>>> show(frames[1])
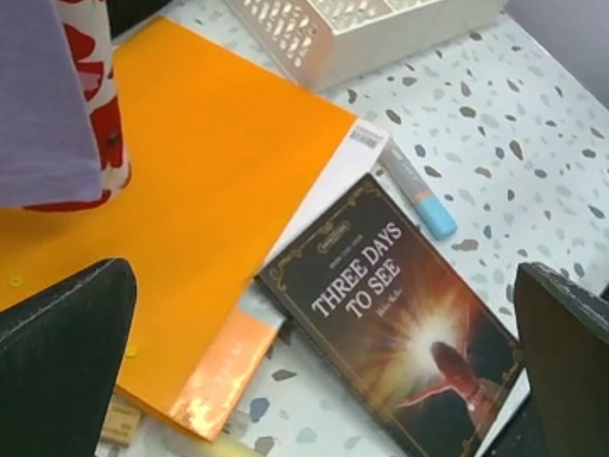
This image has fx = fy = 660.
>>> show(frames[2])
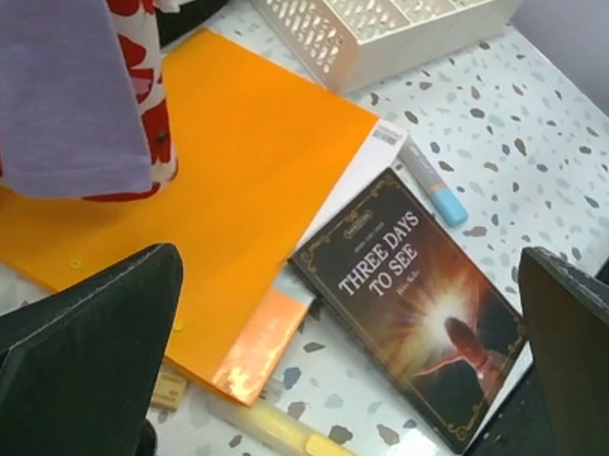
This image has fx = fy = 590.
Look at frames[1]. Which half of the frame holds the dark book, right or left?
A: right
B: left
A: right
